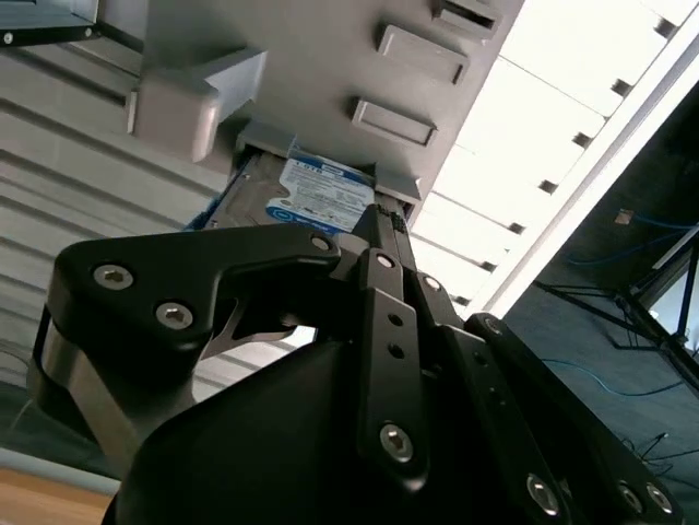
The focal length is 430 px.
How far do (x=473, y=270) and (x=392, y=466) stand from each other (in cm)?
32.3

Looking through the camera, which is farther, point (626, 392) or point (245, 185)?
point (626, 392)

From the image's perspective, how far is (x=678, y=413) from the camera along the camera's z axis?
1610 millimetres

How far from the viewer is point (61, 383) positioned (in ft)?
0.269

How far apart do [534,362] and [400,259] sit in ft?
0.157

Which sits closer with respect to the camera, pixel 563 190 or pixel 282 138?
pixel 282 138

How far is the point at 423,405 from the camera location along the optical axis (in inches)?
2.97

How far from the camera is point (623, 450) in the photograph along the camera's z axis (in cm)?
8.9

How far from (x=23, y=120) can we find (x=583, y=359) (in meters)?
1.636

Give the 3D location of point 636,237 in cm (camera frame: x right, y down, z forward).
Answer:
(83.8, -6.5, 124.8)

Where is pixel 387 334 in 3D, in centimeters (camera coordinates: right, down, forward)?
(0.8, 1.5, 8.9)

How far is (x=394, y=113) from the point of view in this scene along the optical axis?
28.8cm

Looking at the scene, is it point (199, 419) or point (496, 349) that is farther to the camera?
point (496, 349)

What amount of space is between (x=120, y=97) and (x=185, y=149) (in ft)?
0.568

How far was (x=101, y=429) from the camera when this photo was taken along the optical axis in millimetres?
74

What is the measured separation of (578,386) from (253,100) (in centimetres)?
164.3

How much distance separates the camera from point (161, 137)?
17.0 cm

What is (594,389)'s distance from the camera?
155.8cm

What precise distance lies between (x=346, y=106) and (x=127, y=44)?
150mm

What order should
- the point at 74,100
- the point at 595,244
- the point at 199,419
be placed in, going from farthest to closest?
the point at 595,244, the point at 74,100, the point at 199,419

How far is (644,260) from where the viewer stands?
1.285 metres

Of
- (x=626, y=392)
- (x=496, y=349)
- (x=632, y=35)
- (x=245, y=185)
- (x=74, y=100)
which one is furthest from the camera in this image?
(x=626, y=392)

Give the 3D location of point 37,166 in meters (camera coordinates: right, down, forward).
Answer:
(-0.237, -0.071, 0.326)
